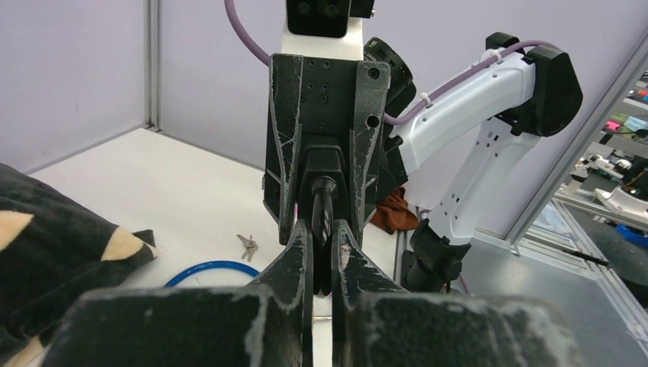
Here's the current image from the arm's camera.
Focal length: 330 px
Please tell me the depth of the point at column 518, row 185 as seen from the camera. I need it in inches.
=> 31.1 in.
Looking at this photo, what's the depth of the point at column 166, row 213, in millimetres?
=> 613 mm.
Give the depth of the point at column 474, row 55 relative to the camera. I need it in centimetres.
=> 68.4 cm.
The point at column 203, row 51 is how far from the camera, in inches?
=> 32.0 in.
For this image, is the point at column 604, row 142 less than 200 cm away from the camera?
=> Yes.
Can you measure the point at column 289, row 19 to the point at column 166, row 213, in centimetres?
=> 50.8 cm.
